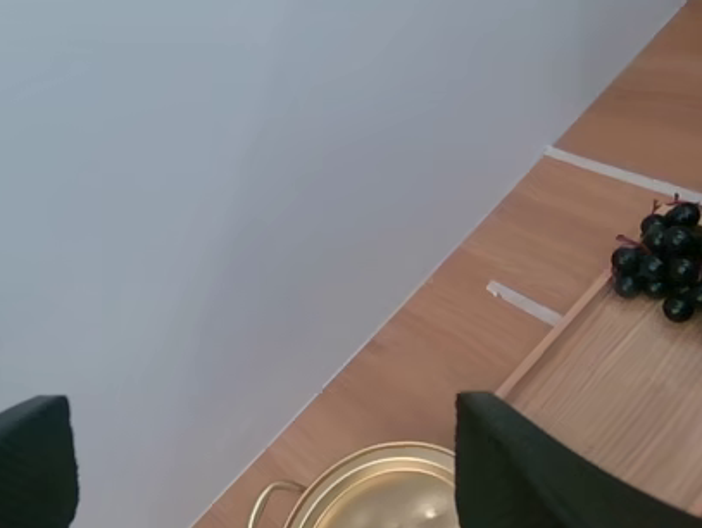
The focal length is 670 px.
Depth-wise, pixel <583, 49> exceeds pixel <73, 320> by 229 millimeters.
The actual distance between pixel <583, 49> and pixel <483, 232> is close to 209 millimeters.
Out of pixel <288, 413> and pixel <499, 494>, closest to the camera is pixel <499, 494>.
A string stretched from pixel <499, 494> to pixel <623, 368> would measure 458 millimeters.
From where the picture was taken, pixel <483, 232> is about 662 millimeters away.
